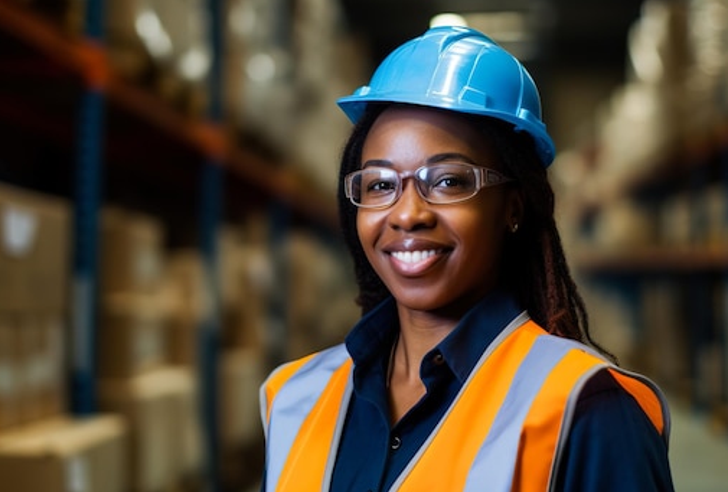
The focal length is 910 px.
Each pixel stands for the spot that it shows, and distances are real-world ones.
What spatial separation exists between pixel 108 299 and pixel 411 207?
3.05 m

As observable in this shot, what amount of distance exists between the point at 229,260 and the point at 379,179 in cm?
442

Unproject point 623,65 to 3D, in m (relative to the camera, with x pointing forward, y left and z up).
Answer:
(17.56, -5.03, 3.49)

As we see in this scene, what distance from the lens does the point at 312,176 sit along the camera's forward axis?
8.11 metres

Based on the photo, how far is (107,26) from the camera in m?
4.02

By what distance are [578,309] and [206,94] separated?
12.6ft

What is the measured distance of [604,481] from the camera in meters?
1.26

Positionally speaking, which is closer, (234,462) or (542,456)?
(542,456)

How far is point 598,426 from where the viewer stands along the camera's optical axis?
4.22 ft

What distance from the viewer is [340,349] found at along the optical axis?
1.83 m

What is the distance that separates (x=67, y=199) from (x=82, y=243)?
2.40 m

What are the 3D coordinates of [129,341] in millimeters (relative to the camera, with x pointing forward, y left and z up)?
(4229, 1084, -439)

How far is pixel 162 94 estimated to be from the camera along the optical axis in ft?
14.5

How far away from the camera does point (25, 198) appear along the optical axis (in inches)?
130

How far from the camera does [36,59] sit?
3.52 meters

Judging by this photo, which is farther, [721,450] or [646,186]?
[646,186]

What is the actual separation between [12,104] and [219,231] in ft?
5.01

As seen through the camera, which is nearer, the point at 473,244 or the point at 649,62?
the point at 473,244

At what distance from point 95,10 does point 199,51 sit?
3.95ft

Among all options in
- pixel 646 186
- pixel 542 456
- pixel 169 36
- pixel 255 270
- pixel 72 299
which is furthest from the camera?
pixel 646 186

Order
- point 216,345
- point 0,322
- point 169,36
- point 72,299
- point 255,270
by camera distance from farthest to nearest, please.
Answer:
point 255,270, point 216,345, point 169,36, point 72,299, point 0,322

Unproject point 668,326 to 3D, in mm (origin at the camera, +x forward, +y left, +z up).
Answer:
(10370, -3480, -924)

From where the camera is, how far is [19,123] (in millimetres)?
4931
